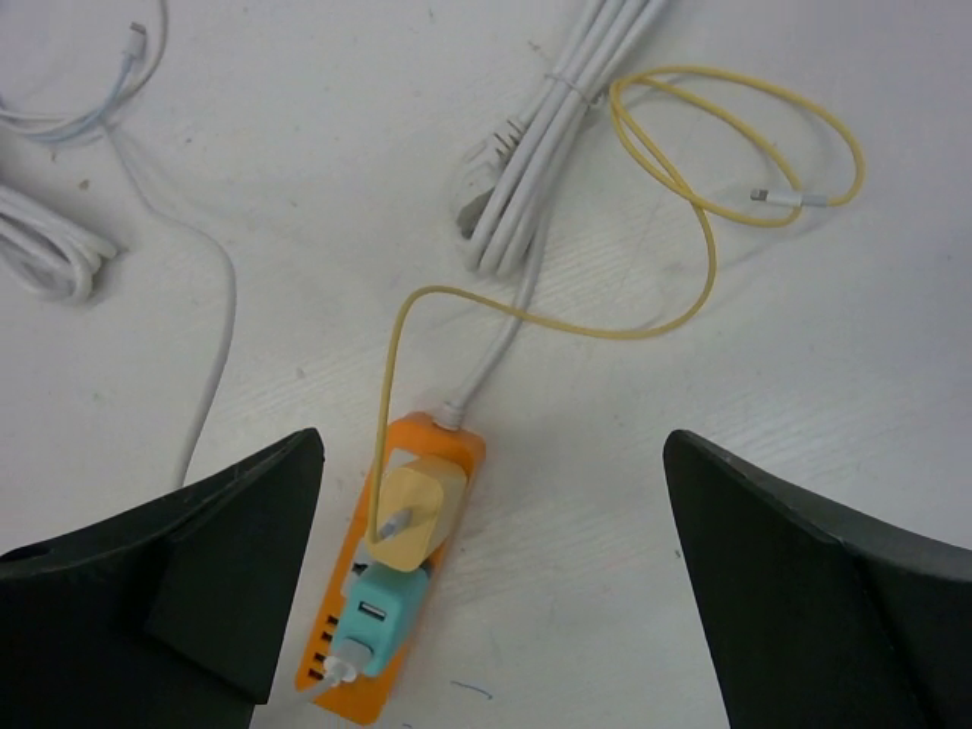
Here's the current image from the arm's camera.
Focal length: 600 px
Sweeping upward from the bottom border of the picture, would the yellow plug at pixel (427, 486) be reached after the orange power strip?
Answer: yes
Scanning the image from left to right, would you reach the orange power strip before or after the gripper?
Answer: before
